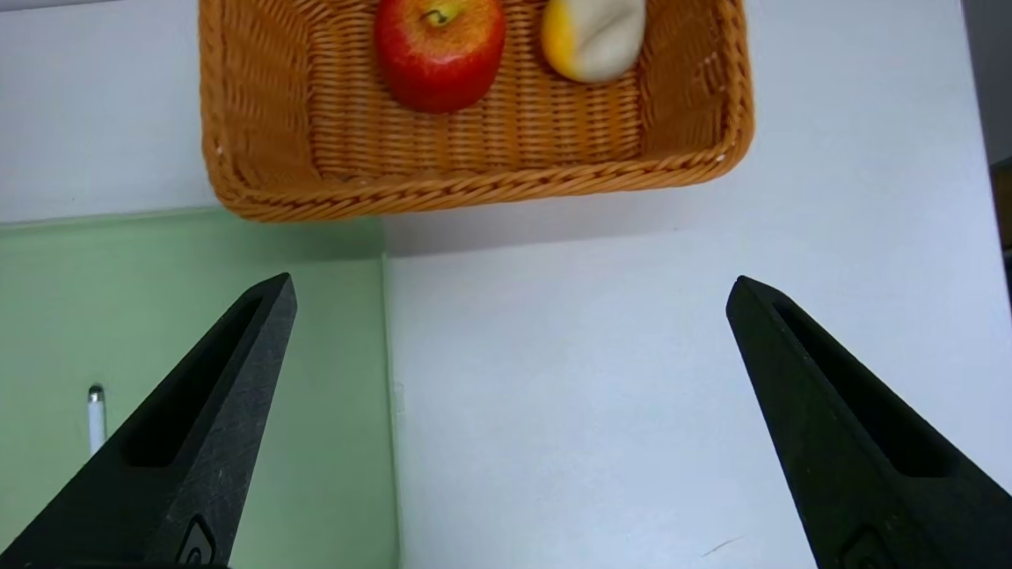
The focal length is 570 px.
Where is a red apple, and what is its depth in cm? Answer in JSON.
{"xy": [438, 36], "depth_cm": 31.6}
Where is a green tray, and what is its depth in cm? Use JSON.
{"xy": [47, 309], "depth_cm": 39.5}
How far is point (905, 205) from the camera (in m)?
0.38
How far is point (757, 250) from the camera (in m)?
0.38
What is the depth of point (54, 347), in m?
0.39
